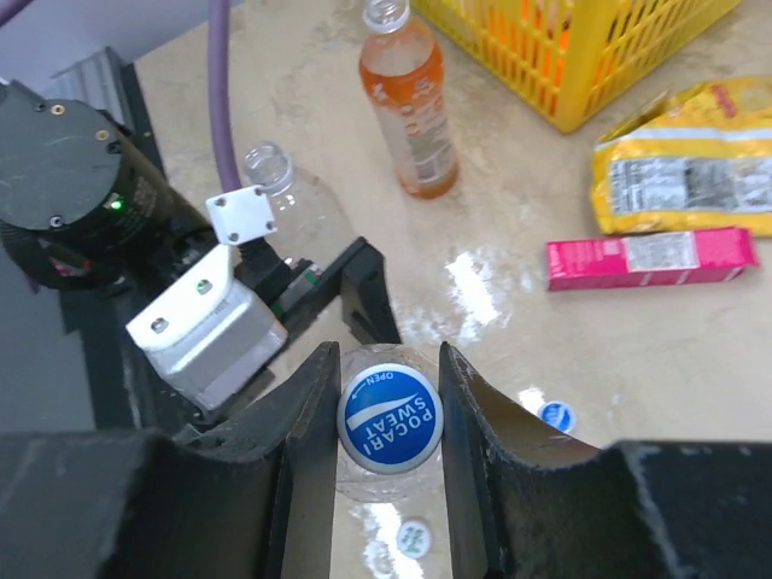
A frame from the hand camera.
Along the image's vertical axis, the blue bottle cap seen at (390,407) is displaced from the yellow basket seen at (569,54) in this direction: down.
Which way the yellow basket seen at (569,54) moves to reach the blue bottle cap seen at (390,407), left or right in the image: left.
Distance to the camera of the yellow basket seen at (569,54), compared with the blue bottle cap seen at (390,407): farther.
